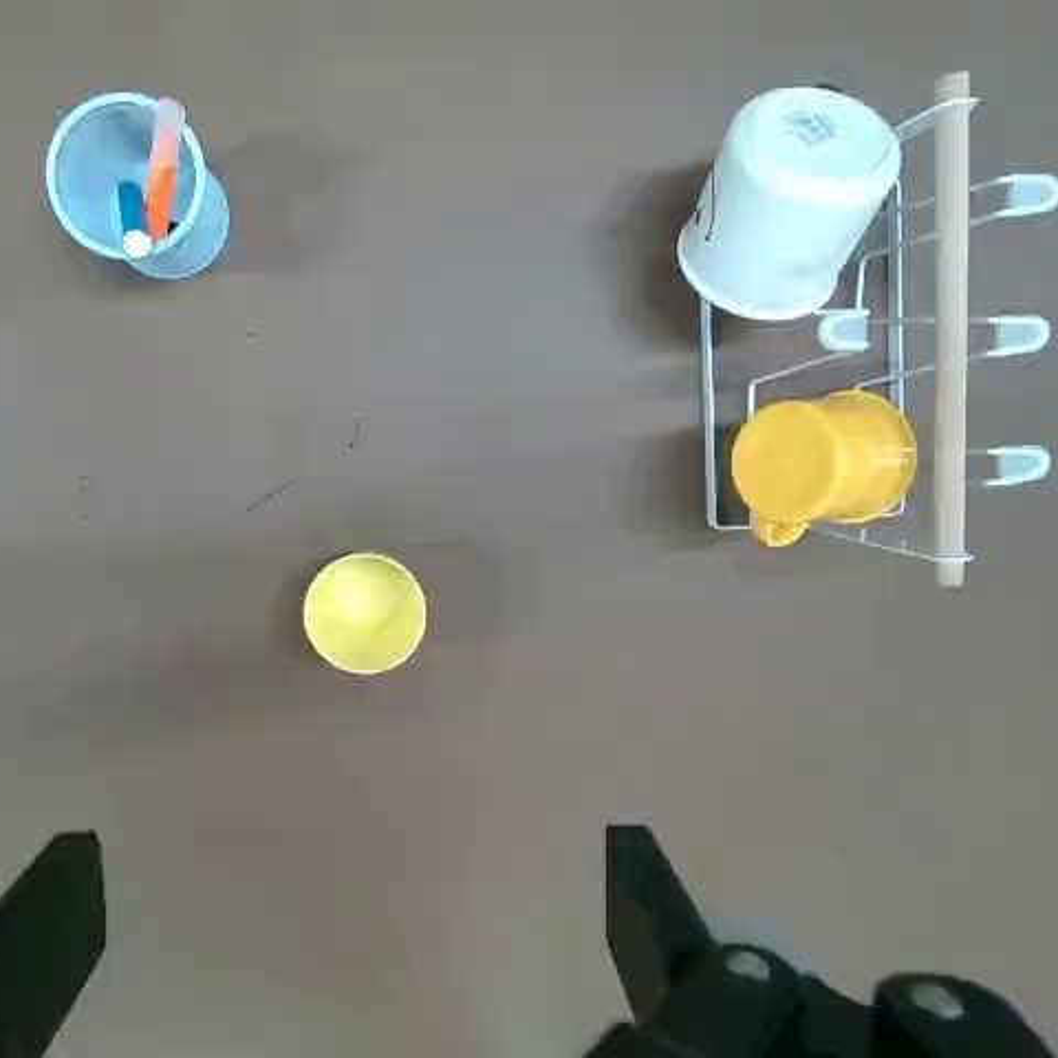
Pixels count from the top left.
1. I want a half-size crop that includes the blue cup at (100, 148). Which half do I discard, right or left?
right
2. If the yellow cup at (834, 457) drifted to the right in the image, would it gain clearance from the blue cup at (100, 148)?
yes
